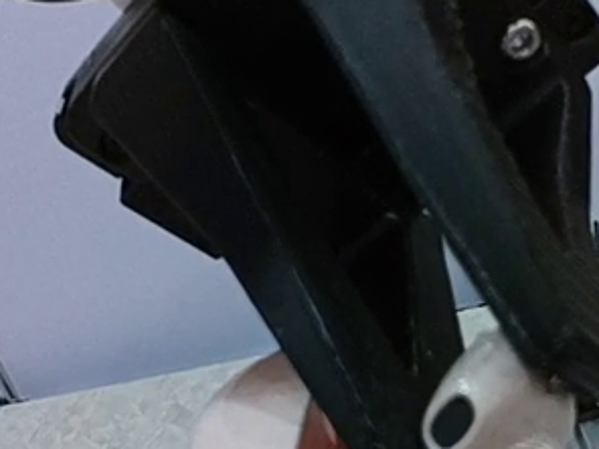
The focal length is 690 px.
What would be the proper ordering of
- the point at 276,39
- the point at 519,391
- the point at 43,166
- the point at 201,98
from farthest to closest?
the point at 43,166 → the point at 276,39 → the point at 201,98 → the point at 519,391

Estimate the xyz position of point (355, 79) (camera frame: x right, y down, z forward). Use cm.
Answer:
(0.6, -1.6, 7.3)

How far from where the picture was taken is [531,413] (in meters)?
0.059

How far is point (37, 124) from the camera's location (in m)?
0.814

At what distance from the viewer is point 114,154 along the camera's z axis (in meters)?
0.127

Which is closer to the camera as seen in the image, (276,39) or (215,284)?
(276,39)

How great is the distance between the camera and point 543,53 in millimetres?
104

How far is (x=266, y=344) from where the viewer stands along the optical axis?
901mm

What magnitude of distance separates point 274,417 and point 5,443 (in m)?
0.868

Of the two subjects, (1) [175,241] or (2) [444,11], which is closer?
(2) [444,11]

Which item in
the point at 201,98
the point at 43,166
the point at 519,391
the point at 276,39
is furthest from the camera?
the point at 43,166

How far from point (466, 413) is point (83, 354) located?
950 millimetres

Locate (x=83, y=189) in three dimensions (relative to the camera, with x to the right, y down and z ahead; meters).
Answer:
(-0.271, -0.046, 0.842)

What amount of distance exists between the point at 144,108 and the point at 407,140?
44mm

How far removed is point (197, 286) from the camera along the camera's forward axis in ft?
2.887

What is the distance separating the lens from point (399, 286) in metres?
0.098

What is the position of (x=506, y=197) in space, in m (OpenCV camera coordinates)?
(0.019, -0.003, 0.061)

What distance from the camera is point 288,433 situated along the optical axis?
73mm

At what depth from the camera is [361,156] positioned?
4.77 inches

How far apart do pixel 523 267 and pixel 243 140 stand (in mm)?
42

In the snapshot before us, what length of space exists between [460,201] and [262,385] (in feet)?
0.110

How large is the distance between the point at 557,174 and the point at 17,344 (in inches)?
38.73

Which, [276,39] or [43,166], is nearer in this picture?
[276,39]
